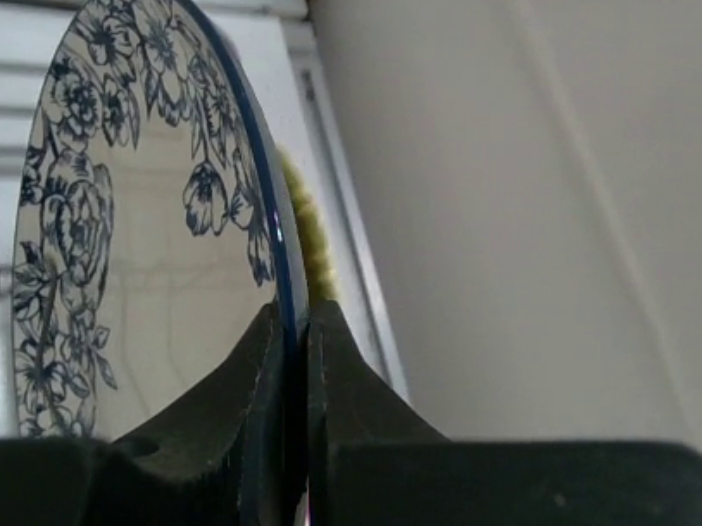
How far does the camera sit from pixel column 249, row 28? A rough figure will do. The depth at pixel column 249, row 28 is 45 cm.
If you stretched a string from pixel column 349, row 38 straight to pixel column 59, row 181, how long would it be? A rough figure will do. The 3D distance between pixel column 349, row 38 and pixel column 59, row 181 comes to 29 cm.
please estimate depth for pixel column 59, row 181
A rough figure will do. Looking through the camera, pixel column 59, row 181 is about 26 cm away.
Say the depth of pixel column 57, row 256. A rough figure will do. Pixel column 57, row 256 is at a depth of 26 cm.
